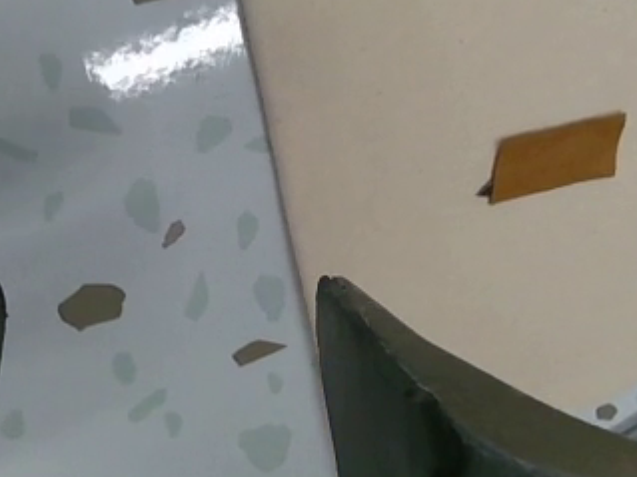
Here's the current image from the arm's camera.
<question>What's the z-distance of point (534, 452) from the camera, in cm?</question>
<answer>7.6 centimetres from the camera.</answer>
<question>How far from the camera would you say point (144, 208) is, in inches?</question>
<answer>8.3 inches from the camera.</answer>
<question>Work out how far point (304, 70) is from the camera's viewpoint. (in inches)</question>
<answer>It's about 8.5 inches away.</answer>
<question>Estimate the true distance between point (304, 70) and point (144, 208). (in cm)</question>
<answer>I'd say 5.9 centimetres.</answer>
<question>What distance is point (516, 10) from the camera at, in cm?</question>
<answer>The depth is 24.5 centimetres.</answer>
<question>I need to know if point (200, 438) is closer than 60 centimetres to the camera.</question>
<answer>yes</answer>
